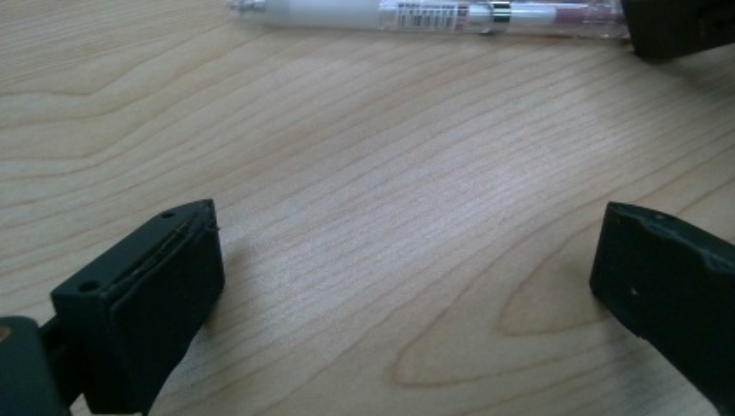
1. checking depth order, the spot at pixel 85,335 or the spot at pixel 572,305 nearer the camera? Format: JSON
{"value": "spot at pixel 85,335"}
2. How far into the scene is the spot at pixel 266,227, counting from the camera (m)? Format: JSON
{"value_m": 0.100}
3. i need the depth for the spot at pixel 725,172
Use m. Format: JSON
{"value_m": 0.106}
